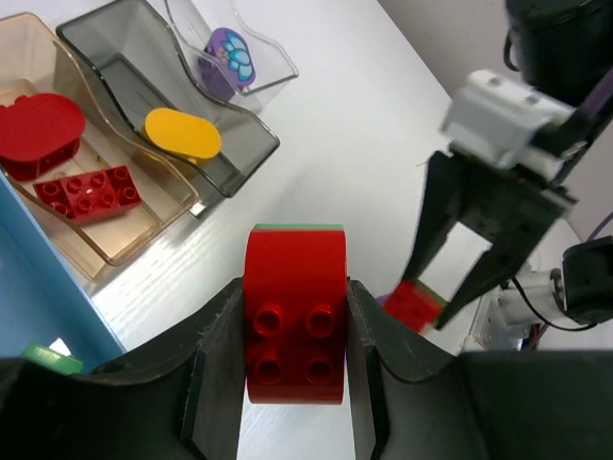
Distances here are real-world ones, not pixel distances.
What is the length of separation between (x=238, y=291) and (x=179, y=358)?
5.1cm

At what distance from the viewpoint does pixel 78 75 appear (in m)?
0.29

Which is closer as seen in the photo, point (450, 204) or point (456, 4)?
point (450, 204)

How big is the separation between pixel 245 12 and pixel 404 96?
0.26 metres

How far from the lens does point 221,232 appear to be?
371 millimetres

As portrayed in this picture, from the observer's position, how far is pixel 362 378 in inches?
3.42

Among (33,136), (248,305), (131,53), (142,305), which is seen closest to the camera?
(248,305)

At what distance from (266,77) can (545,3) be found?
0.30 meters

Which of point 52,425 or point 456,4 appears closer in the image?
point 52,425

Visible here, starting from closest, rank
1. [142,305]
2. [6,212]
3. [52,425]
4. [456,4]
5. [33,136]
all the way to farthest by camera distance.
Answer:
1. [52,425]
2. [6,212]
3. [33,136]
4. [142,305]
5. [456,4]

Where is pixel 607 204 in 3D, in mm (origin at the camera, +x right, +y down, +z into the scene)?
(534, -44, 722)

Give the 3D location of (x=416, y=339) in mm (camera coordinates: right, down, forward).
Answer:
(24, 23, 89)

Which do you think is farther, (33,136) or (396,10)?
(396,10)

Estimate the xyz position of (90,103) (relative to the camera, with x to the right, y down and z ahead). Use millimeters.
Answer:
(-154, -90, 301)

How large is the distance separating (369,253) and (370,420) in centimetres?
39.5

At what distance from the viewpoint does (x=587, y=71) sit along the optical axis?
0.24 metres

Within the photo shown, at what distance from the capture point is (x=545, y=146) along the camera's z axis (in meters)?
0.19

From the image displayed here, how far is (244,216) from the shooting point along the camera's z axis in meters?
0.39

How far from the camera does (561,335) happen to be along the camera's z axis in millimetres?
639

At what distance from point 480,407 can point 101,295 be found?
0.31 m

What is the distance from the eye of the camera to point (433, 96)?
26.00 inches

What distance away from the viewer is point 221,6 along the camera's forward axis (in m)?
0.46

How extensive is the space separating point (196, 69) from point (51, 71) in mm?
129
